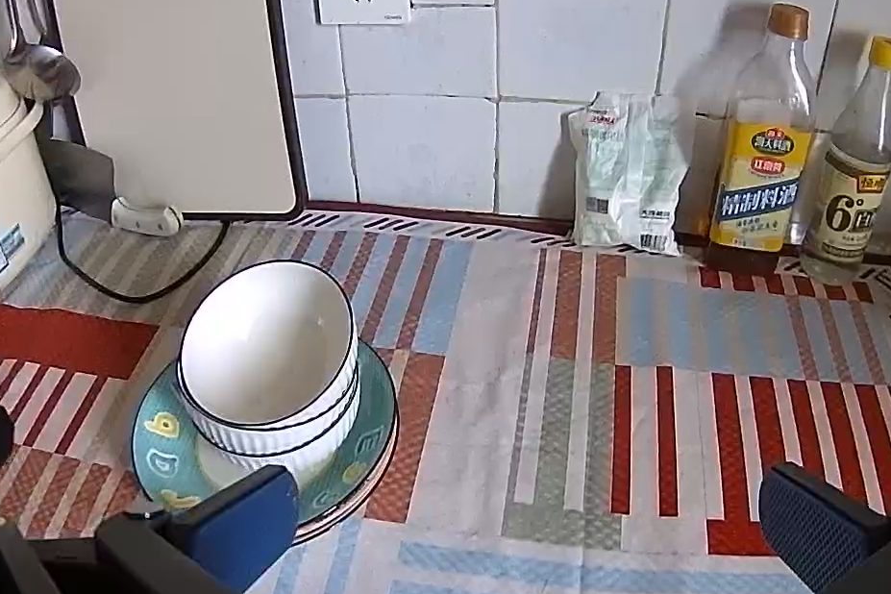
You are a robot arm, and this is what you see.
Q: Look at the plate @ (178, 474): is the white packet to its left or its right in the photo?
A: right
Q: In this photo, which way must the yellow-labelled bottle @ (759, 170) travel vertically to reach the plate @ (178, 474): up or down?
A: down
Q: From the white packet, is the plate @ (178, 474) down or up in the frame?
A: down
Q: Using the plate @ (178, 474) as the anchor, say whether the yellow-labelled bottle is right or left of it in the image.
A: right
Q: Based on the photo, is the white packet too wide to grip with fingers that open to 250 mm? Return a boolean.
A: false
